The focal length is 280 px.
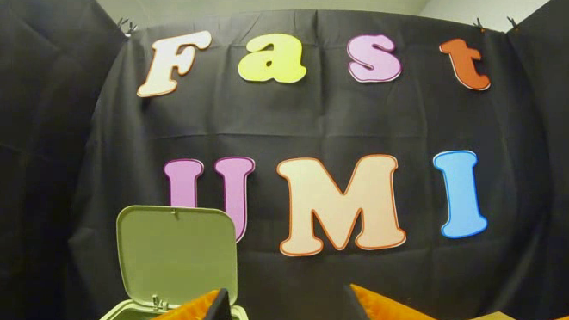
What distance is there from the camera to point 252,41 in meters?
0.89

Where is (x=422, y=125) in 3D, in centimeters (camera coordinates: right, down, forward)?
(40.8, -11.9, 73.8)

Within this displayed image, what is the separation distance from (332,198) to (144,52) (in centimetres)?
95.8

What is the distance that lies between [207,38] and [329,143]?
0.64m

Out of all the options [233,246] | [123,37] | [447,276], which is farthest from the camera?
[123,37]

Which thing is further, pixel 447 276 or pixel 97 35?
pixel 97 35

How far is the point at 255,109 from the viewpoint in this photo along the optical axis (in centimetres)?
81.2

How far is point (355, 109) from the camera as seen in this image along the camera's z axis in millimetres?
787

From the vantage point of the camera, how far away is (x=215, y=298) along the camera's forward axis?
0.14 m

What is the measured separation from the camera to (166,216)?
377 millimetres

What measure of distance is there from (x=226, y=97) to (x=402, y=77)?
0.56 meters

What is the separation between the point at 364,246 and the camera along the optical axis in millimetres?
679

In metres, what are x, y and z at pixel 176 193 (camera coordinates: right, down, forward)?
(-0.330, 0.116, 0.785)

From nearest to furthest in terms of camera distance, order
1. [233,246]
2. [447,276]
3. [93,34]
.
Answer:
[233,246]
[447,276]
[93,34]

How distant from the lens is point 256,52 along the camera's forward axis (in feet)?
2.86

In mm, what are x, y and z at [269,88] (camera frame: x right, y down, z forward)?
(-49, -255, 832)

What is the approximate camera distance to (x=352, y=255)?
0.68m

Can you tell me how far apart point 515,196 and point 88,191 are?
4.631ft

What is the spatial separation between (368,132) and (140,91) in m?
0.80

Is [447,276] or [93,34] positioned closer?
[447,276]

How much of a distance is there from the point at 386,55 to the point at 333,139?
39.3 centimetres

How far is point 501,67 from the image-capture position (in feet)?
2.45

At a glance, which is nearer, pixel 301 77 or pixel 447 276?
pixel 447 276
